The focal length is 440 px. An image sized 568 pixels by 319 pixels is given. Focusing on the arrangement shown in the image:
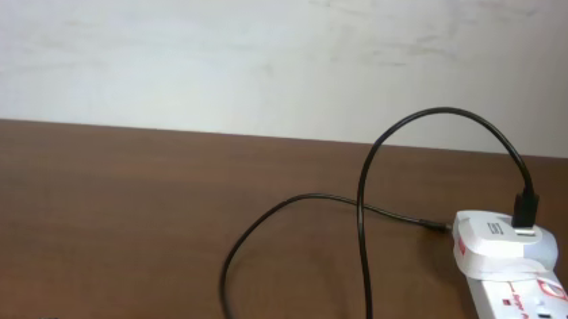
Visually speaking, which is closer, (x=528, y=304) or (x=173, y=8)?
(x=528, y=304)

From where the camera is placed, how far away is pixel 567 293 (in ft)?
1.17

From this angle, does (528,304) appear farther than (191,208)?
No

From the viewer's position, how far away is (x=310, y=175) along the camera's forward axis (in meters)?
0.53

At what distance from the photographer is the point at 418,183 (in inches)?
20.54

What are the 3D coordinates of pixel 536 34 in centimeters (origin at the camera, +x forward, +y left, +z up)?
(53.4, -30.3, 15.0)

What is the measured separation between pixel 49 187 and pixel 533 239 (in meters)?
0.49

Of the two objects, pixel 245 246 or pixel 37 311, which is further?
pixel 245 246

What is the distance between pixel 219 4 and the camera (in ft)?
1.86

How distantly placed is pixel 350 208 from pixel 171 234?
188 millimetres

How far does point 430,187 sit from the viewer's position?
0.52m

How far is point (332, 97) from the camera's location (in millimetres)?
600

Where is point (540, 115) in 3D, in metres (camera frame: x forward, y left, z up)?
(0.574, -0.334, 0.057)

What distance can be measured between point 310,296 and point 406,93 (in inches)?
13.32

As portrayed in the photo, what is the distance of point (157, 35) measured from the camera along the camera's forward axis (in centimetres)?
59.2

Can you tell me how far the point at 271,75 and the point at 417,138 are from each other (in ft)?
0.72

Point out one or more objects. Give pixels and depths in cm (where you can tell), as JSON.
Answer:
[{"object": "cable", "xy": [364, 260]}, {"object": "pale wall", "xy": [258, 23], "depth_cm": 57.0}, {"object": "strip", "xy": [537, 318], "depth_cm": 29.6}]

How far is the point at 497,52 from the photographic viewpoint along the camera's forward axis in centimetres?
54.8
